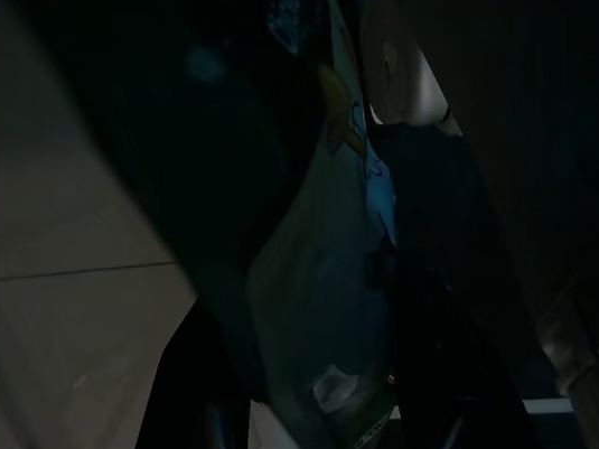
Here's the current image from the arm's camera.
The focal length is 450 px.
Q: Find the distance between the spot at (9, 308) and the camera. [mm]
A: 806 millimetres
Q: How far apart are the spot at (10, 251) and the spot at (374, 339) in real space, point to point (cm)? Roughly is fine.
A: 90 centimetres
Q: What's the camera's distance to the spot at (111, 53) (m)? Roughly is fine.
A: 0.06 metres
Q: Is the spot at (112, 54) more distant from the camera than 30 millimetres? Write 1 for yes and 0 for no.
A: 1
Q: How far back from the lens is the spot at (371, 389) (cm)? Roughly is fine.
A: 8 centimetres
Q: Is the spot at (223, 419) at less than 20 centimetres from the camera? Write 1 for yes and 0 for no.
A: 1
